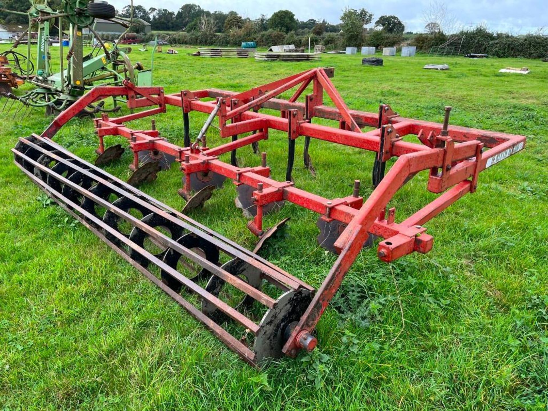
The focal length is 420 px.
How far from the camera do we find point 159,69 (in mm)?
16969

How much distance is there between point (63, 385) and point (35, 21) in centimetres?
704

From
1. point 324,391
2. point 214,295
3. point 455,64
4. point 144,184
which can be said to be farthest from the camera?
point 455,64

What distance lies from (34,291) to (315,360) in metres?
1.96

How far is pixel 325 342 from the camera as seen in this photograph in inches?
93.0

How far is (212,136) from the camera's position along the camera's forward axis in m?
6.85

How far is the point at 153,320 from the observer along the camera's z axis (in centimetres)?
258

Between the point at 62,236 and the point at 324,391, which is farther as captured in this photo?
the point at 62,236

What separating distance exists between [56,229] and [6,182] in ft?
5.58

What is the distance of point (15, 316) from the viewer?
2625 millimetres

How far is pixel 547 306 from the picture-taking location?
8.75ft

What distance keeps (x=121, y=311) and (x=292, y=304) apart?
3.85 feet

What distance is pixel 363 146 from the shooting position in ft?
11.5

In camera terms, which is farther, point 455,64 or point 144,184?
point 455,64

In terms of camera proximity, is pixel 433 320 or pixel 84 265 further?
pixel 84 265

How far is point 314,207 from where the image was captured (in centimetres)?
301

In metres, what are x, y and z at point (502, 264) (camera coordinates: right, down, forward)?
(1.73, 0.45, 3.22)

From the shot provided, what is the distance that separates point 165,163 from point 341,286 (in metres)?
3.20

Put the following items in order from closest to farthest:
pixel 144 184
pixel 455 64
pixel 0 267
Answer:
pixel 0 267 → pixel 144 184 → pixel 455 64

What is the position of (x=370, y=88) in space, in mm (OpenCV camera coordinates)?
(2816, -3436, 12438)

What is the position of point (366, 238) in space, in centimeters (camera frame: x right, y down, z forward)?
(50, 18, 229)

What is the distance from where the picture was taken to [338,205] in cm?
291

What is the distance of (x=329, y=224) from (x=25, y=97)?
22.6ft
